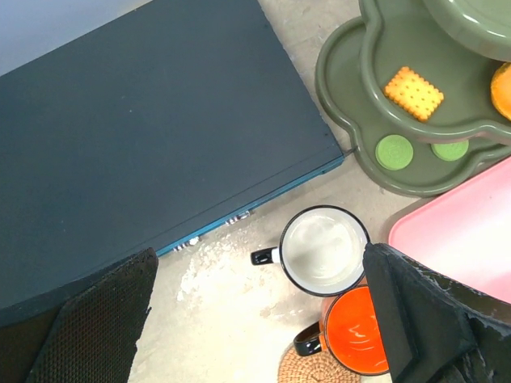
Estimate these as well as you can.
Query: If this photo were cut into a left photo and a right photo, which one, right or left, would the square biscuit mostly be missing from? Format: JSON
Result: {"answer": "left"}
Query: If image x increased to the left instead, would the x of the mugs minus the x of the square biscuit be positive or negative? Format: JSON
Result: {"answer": "positive"}
